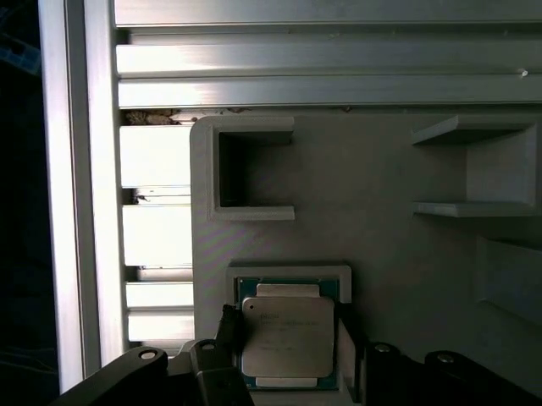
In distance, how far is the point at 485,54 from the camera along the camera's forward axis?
166 millimetres

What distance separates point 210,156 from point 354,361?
0.09m

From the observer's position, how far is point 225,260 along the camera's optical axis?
0.16 meters

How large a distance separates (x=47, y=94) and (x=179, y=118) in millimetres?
66

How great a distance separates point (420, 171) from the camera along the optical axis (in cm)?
16.1

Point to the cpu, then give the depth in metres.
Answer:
(287, 325), 0.152 metres

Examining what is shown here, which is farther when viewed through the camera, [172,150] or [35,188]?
[35,188]

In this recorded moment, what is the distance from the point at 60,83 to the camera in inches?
6.47

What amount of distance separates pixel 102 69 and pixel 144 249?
92mm

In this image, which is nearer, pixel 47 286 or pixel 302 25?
pixel 302 25

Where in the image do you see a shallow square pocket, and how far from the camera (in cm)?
(288, 272), 15.6 cm

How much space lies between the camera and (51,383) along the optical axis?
40.06 inches

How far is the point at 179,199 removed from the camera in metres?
0.17

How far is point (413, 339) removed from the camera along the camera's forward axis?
0.17 metres

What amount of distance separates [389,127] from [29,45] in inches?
46.16

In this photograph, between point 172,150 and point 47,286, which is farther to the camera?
point 47,286

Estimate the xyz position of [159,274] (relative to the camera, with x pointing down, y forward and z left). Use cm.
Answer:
(3.4, 17.3, 5.7)

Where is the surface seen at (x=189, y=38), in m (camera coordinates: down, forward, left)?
(-0.085, 0.166, 0.040)

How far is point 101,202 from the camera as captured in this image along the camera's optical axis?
0.17m
